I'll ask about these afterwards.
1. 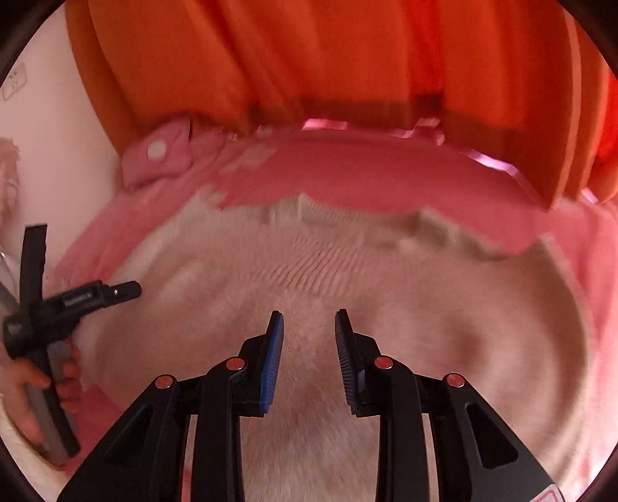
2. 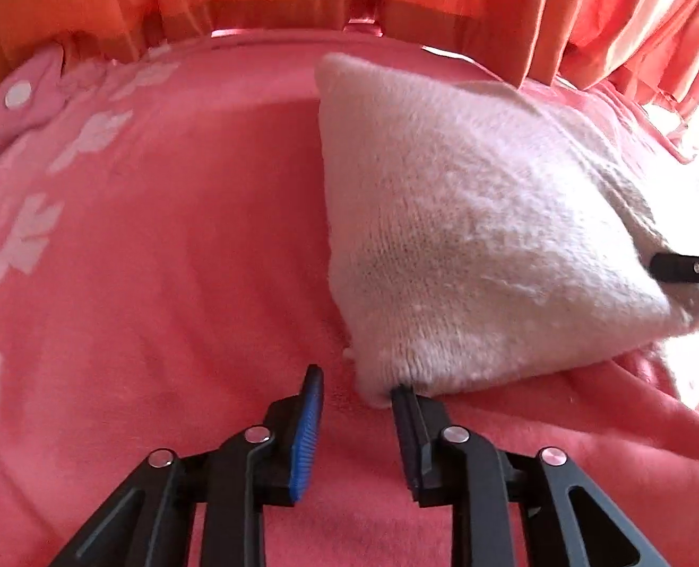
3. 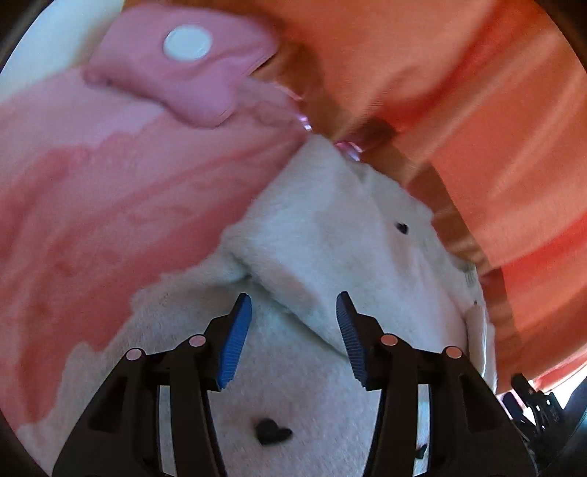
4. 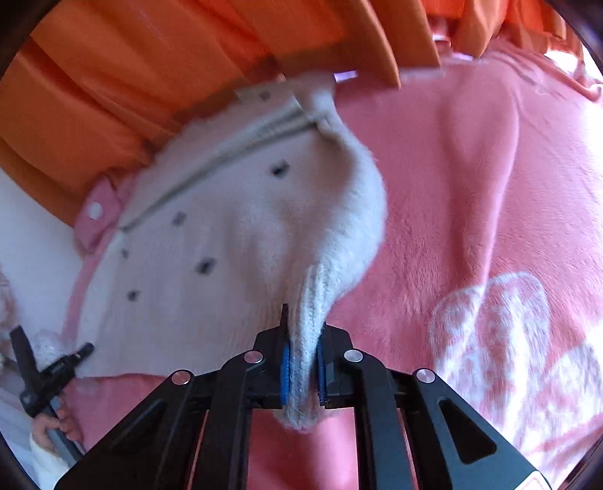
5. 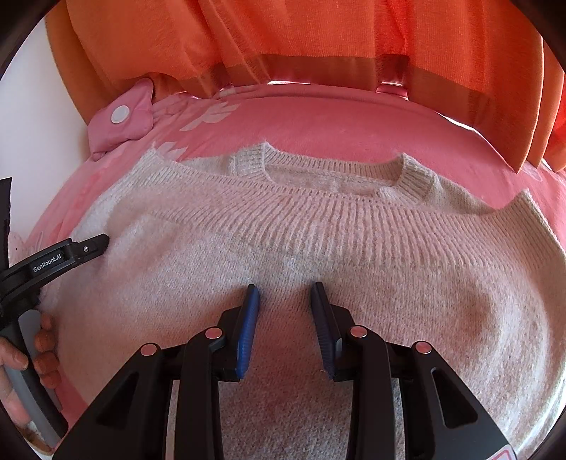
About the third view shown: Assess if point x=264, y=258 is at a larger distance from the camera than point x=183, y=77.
Nope

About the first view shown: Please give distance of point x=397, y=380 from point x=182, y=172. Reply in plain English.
Around 0.58 m, point to point.

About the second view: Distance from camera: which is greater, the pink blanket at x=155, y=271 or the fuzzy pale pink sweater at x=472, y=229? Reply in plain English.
The pink blanket is further away.

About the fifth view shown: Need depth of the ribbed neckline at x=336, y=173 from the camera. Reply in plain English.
Depth: 0.18 m.

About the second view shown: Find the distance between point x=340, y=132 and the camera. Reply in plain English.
I'd estimate 0.17 m.

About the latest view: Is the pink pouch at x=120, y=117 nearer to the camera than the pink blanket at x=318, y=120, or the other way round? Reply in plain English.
The pink blanket, by the look of it.

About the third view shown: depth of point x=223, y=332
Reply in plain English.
That's 0.08 m.

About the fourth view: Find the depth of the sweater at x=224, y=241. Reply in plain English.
Somewhere near 0.24 m.

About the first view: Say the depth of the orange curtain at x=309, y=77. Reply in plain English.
I'd say 0.35 m.

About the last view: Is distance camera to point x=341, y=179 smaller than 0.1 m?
Nope

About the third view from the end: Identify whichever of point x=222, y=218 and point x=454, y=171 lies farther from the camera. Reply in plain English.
Point x=454, y=171 sits farther back.

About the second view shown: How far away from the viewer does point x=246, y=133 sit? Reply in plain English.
Its depth is about 0.24 m.

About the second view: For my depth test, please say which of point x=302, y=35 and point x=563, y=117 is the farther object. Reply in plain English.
Farther: point x=302, y=35

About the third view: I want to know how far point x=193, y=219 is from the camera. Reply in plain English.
Close to 0.15 m.

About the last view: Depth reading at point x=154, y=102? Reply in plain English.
About 0.40 m from the camera.

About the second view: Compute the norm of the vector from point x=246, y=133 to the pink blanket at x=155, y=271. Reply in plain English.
I get 0.14 m.

